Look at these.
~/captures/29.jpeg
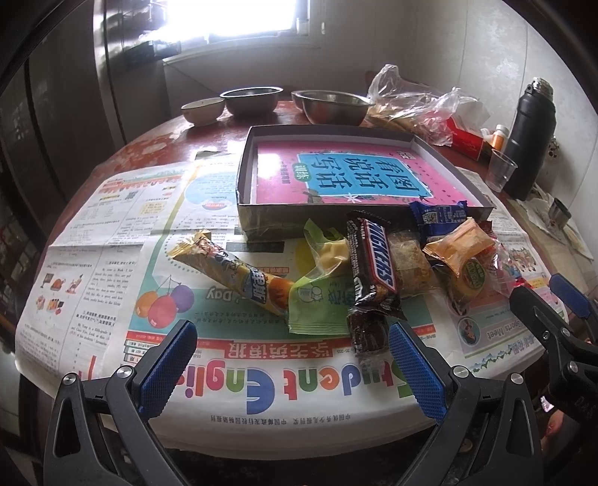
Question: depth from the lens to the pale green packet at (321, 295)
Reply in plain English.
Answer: That's 6.2 in.

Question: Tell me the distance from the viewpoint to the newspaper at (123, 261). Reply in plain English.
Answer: It's 7.5 in away.

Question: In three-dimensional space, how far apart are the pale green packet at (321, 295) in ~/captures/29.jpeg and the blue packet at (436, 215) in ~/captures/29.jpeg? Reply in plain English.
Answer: Close to 5.0 in.

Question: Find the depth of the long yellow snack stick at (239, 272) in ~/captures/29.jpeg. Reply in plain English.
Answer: Somewhere near 5.9 in.

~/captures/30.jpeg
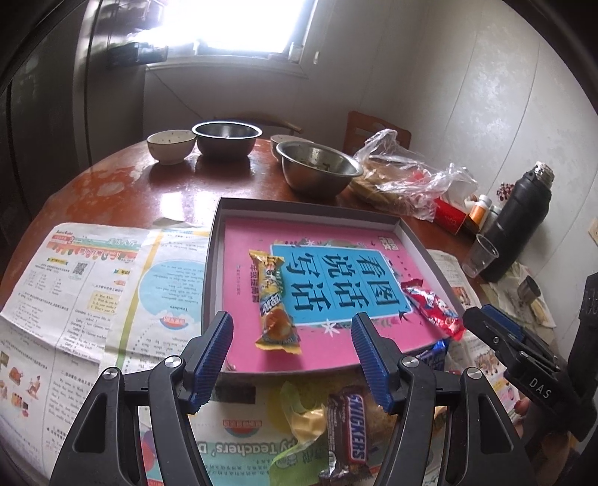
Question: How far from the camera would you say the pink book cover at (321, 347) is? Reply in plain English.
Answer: The camera is 7.9 in from the pink book cover at (321, 347).

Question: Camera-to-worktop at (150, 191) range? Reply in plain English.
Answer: It's roughly 13.2 in from the lens.

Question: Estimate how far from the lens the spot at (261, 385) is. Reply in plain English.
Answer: The spot at (261, 385) sits about 6.7 in away.

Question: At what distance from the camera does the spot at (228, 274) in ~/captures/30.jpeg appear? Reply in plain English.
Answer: The spot at (228, 274) in ~/captures/30.jpeg sits about 9.3 in away.

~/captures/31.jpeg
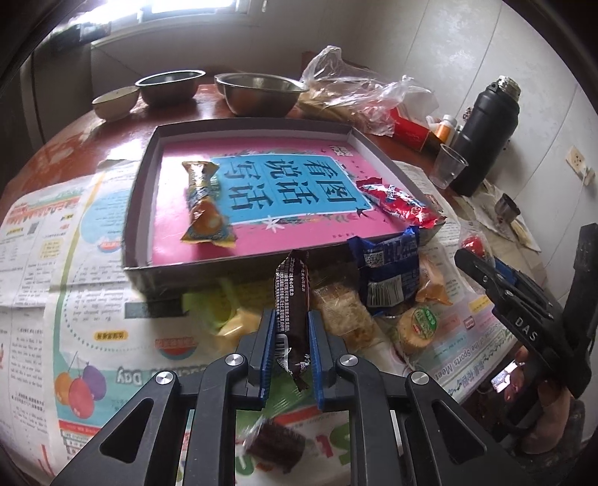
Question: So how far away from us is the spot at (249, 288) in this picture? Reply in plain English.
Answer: About 6.6 in.

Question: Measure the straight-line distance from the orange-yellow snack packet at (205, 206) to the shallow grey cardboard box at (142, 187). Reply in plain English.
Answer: 3.1 in or so.

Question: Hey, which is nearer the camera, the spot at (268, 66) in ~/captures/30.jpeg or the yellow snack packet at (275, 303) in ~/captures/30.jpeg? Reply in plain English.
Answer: The yellow snack packet at (275, 303) in ~/captures/30.jpeg is closer.

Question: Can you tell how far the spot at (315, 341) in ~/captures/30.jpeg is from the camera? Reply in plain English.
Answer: The depth is 8.1 in.

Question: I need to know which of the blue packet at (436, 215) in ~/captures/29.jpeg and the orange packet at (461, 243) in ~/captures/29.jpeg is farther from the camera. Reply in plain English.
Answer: The blue packet is more distant.

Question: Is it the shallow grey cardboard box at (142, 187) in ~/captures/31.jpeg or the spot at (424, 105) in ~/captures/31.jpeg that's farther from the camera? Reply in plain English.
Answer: The spot at (424, 105) in ~/captures/31.jpeg, I'd say.

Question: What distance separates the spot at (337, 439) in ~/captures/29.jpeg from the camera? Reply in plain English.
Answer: The spot at (337, 439) in ~/captures/29.jpeg sits about 4.3 in away.

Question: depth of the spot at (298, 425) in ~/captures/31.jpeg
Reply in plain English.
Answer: The camera is 4.6 in from the spot at (298, 425) in ~/captures/31.jpeg.

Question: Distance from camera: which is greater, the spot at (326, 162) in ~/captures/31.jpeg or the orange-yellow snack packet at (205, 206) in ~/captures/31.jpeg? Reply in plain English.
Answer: The spot at (326, 162) in ~/captures/31.jpeg, I'd say.

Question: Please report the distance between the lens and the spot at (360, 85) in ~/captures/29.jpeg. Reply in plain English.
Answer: Close to 43.7 in.

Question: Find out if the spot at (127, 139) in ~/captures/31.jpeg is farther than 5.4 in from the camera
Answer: yep

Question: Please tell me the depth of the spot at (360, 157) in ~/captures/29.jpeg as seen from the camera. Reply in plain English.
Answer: The depth is 12.5 in.

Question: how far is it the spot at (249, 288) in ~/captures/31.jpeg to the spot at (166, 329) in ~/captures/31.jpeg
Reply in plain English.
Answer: Around 2.7 in, point to point.

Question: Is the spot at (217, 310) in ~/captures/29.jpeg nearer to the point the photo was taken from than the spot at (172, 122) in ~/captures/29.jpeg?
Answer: yep

